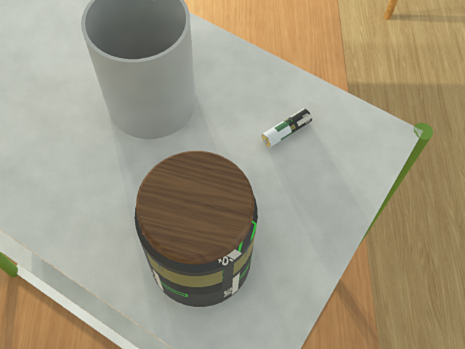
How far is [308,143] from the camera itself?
1.677 ft

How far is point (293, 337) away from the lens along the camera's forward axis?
429 mm

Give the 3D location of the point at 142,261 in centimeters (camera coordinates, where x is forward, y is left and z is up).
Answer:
(45.5, 7.6, -7.3)

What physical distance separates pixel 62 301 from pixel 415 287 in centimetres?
105.0

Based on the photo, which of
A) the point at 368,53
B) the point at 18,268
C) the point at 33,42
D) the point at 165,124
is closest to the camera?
the point at 165,124

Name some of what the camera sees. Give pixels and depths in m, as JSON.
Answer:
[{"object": "battery", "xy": [286, 127], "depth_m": 0.502}]

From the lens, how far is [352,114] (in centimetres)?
52.7

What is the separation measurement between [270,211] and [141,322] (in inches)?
5.65

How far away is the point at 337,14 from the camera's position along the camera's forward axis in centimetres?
121.9

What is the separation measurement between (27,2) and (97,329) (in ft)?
1.739

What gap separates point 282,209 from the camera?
0.480m

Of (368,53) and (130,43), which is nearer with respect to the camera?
(130,43)

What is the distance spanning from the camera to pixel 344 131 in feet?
1.699

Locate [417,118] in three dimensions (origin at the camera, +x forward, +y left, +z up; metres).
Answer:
(1.832, -0.624, 0.190)

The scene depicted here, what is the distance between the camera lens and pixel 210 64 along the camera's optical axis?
55.2cm

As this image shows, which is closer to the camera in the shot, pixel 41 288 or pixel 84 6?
pixel 84 6

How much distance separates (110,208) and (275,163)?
0.153 meters

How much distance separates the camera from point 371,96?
1.869 metres
